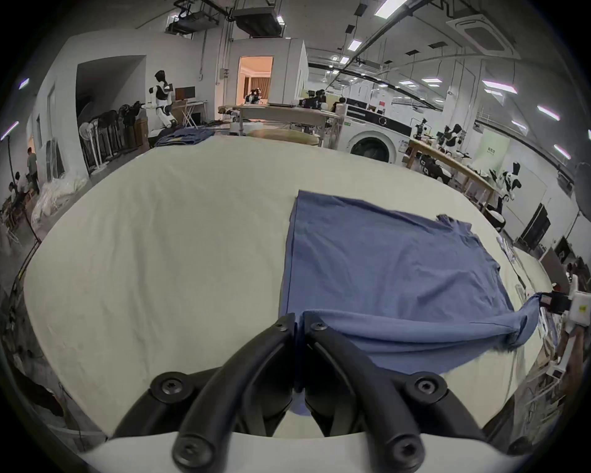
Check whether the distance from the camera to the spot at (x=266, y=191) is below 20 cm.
no
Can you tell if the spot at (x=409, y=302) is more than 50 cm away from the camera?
no
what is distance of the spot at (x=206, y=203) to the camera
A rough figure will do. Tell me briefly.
It's 33 cm away.
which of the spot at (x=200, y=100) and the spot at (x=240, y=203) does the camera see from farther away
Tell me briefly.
I think the spot at (x=200, y=100).
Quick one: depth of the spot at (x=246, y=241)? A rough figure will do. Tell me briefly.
The camera is 27 cm from the spot at (x=246, y=241).
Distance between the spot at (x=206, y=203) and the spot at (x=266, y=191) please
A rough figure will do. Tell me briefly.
Around 14 cm.
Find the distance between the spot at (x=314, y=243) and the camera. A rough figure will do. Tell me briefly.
Roughly 29 cm from the viewpoint.
